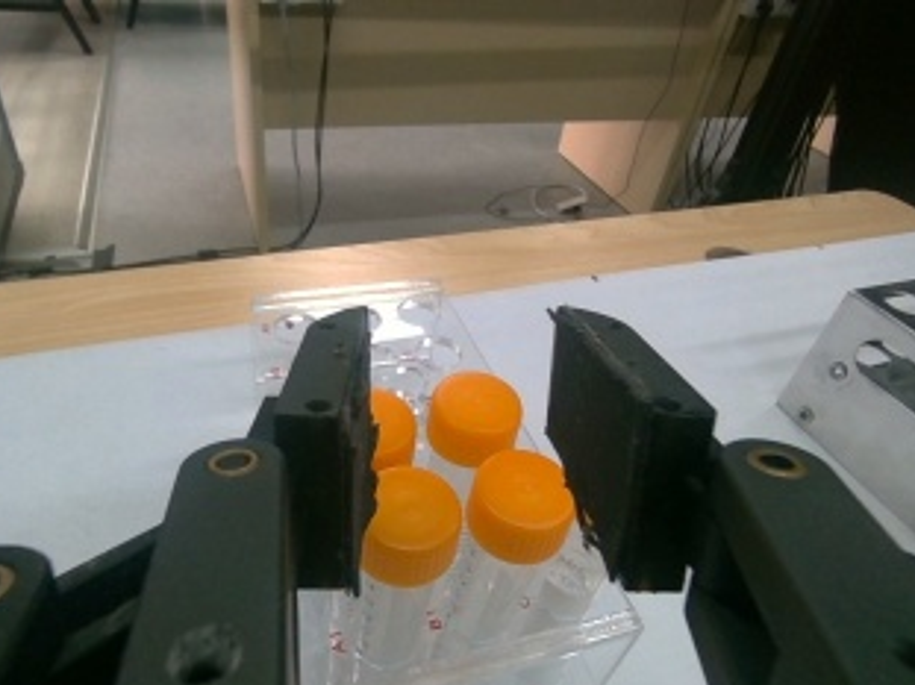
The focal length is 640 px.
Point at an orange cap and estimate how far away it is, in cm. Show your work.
Pixel: (525, 501)
Edge pixels: (522, 451), (522, 562)
Size in pixels = 562 − 451 = 111 px
Real size ≈ 2.2 cm
Depth = focal length × real size ÷ size in pixels = 640 × 2.2 ÷ 111 = 12.7 cm
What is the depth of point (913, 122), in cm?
113.2
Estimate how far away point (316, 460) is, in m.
0.078
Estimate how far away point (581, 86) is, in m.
1.552
